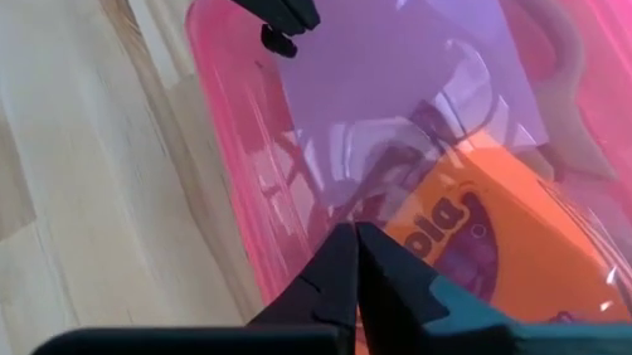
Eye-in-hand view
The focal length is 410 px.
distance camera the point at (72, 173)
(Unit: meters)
0.156 meters.
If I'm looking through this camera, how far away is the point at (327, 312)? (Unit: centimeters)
6.1 centimeters.
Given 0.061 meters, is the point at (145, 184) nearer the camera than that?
No.
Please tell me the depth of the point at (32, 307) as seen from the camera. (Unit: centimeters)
16.0 centimeters.
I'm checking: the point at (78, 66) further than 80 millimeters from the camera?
Yes.
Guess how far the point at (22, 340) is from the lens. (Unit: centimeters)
16.0 centimeters.
